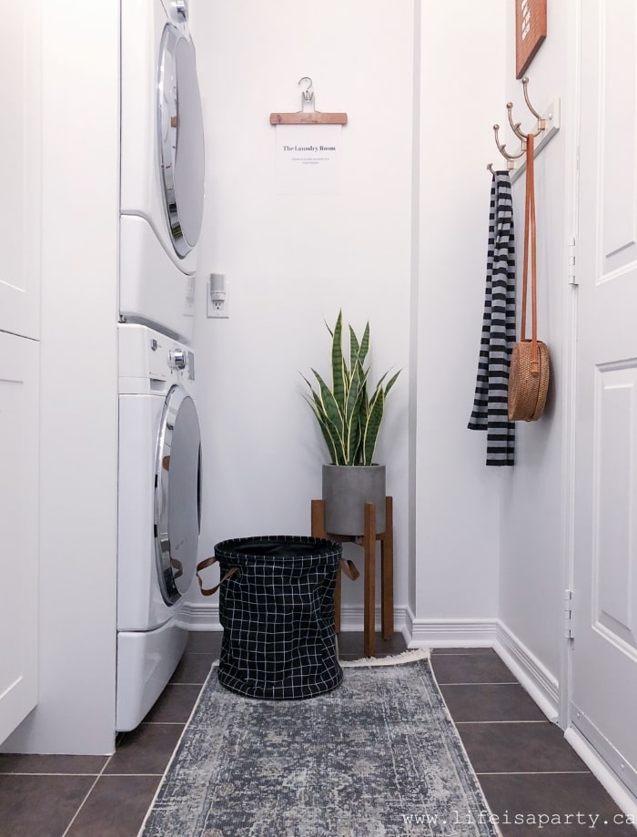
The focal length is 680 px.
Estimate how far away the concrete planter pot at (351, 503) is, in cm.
208.4
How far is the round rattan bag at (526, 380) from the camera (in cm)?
164.1
